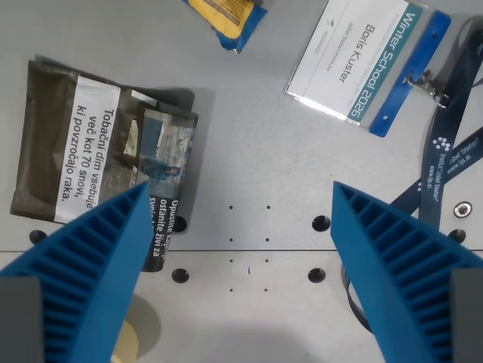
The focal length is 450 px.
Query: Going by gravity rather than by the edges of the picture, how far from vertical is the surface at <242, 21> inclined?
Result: 60°
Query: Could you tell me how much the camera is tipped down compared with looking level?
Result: 66°
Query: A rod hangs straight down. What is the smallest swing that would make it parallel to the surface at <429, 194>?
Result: 86°
